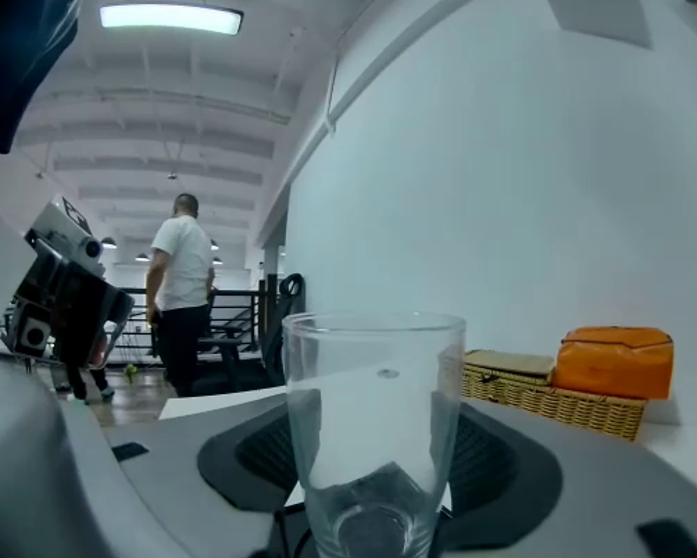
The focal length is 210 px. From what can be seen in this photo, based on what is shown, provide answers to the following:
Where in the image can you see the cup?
(375, 440)

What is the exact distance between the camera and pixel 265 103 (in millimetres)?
2147

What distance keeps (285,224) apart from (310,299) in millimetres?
2287

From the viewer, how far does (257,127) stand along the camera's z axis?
9.253ft

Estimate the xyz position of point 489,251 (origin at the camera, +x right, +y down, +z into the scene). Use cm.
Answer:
(30.3, -6.1, 39.0)

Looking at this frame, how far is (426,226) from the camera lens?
0.55 metres

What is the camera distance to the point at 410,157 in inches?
24.22

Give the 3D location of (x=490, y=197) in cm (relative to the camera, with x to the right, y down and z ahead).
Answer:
(31.2, -18.6, 38.7)

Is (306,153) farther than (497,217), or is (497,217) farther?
(306,153)

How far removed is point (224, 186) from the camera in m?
4.42

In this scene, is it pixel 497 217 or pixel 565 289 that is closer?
pixel 565 289

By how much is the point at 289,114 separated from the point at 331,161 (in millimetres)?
1933

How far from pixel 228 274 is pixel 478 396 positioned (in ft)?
22.09

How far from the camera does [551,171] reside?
26.5 centimetres

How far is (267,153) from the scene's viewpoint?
3345 millimetres

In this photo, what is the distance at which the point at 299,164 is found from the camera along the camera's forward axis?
5.617ft

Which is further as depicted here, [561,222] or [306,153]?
[306,153]

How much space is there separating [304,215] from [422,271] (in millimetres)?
1210
